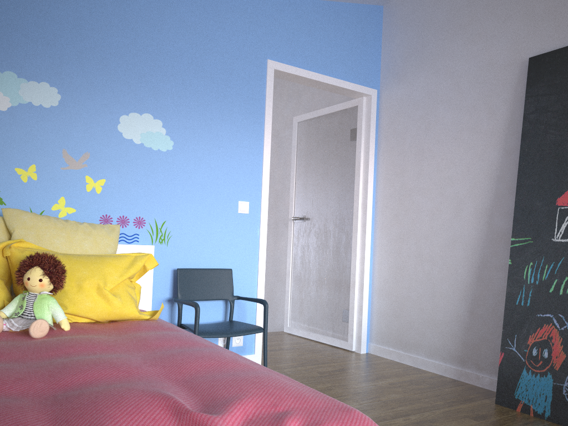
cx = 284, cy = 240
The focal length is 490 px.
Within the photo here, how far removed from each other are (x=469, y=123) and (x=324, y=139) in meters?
1.41

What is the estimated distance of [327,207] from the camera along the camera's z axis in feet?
14.1

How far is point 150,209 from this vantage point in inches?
118

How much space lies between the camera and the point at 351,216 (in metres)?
4.05

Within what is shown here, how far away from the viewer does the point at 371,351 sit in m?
3.94

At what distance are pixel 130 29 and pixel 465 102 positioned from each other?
219 centimetres

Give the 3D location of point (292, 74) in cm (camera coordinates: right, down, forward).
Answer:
(6, -119, 353)

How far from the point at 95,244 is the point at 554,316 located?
2.41m

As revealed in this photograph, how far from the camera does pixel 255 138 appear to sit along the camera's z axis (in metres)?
3.38

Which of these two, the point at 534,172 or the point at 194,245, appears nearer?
the point at 534,172

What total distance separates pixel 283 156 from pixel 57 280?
354 centimetres

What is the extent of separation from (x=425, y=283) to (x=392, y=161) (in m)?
0.99

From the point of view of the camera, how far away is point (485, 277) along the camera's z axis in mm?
3118

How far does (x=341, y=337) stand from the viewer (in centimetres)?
410

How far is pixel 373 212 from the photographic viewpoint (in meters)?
3.98

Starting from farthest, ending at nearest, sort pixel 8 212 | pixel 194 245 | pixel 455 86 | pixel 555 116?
pixel 455 86 > pixel 194 245 > pixel 555 116 > pixel 8 212

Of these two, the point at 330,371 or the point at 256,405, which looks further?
the point at 330,371

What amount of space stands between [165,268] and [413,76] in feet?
7.59

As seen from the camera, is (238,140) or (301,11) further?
(301,11)

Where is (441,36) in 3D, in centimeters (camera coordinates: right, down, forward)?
(112, -144, 349)

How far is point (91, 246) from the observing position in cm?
249

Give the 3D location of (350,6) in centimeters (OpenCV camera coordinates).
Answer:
(52, -181, 382)

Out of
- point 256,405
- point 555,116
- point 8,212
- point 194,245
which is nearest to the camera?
point 256,405
